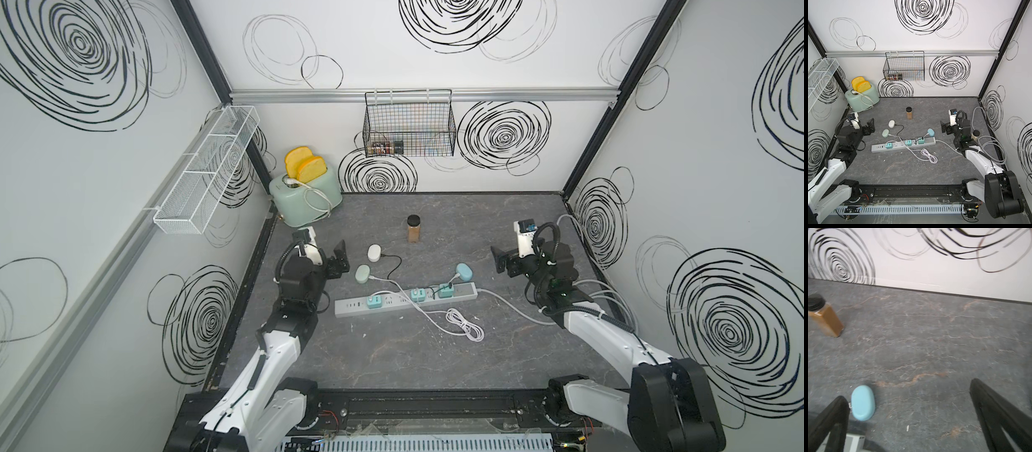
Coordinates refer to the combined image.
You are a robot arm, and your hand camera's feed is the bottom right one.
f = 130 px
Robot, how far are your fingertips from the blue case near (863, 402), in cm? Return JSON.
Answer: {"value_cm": 18.7}
